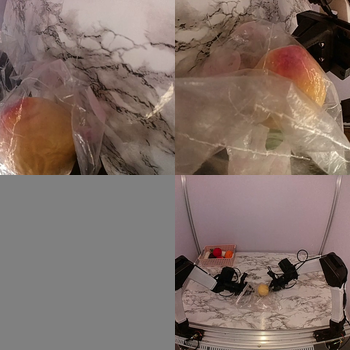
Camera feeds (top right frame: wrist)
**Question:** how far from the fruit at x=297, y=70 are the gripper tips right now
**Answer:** 0.063 m

